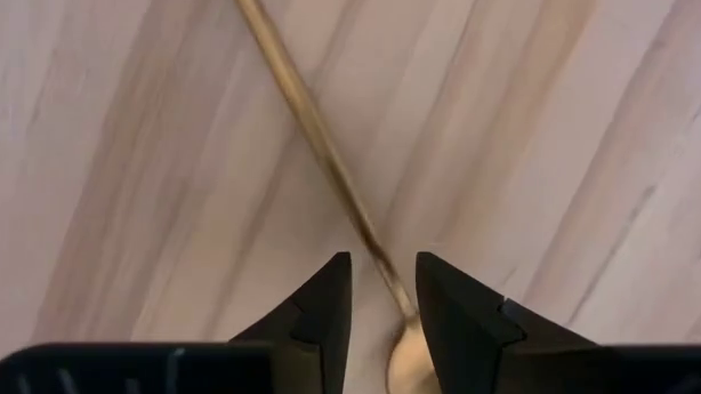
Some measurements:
the gold spoon at [316, 138] minus the surface at [437, 310] depth	3.5 cm.
distance from camera to the surface at [86, 258]	12.0 cm.
the bowl at [404, 362] to the gold spoon at [316, 138] dist	8.5 cm.
the surface at [128, 70] depth value	11.2 cm.
camera depth of the bowl at [404, 362]	13.1 cm.
distance from camera to the surface at [301, 224]	12.5 cm.
lens-to-surface at [73, 236] distance	11.8 cm.
the surface at [301, 85] z-depth	11.7 cm.
